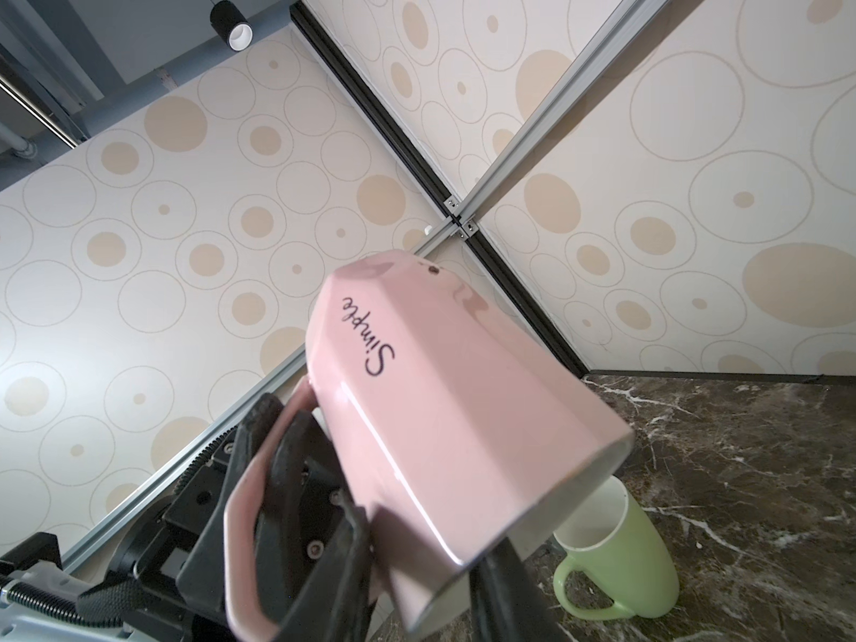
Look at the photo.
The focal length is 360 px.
* **the pale green mug at pixel <608, 536> left or right of hand:** Right.
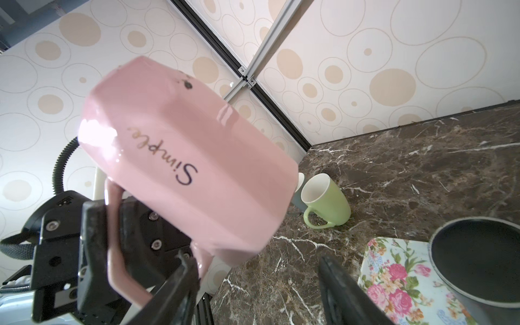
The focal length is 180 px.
* **the black mug at pixel <474, 249> left or right of hand:** Right.
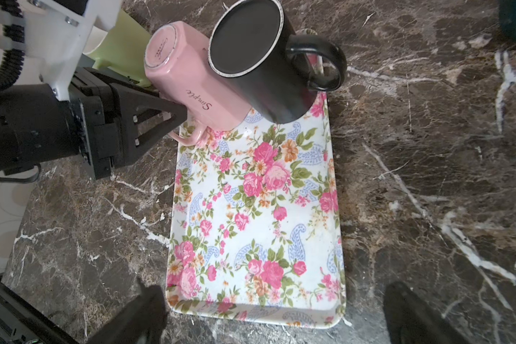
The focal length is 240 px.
* **the floral tray at pixel <256, 264> left or right of hand:** Left.
